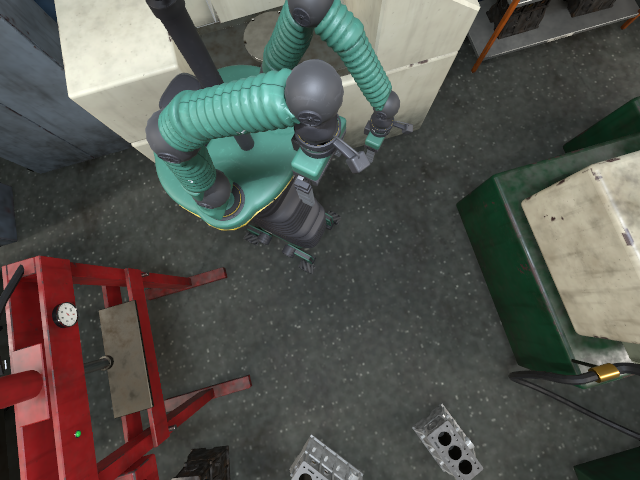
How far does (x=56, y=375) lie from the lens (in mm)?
1029

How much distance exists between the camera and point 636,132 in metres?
1.836

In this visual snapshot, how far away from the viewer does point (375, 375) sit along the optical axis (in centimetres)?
215.0

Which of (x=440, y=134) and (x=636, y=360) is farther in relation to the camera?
(x=440, y=134)

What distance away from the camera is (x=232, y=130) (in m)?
0.441

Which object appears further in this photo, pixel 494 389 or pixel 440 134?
pixel 440 134

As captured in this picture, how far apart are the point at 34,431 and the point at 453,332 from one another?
2.198 m

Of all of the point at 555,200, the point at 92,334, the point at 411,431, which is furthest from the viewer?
the point at 92,334

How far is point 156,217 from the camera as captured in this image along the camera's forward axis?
2.433 m

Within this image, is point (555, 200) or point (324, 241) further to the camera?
point (324, 241)

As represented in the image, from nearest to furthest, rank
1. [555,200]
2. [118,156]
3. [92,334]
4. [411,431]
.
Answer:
[555,200]
[411,431]
[92,334]
[118,156]

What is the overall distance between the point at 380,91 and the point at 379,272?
165.3 cm

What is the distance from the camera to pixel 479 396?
2096 millimetres

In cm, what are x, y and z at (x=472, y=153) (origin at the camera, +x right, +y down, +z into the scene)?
(117.7, -66.8, 240.7)

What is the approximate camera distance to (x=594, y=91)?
2.452 metres

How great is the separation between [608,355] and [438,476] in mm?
1256

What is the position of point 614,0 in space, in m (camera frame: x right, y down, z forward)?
(2.230, -1.814, 2.362)

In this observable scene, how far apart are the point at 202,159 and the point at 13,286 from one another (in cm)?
92.3

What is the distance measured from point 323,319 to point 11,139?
2.433m

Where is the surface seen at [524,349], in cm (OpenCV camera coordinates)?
(128.9, 69.0, 196.6)

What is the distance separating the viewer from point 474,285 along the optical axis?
2.228 m

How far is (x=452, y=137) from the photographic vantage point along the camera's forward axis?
243.8cm

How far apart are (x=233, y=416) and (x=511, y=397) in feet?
6.180
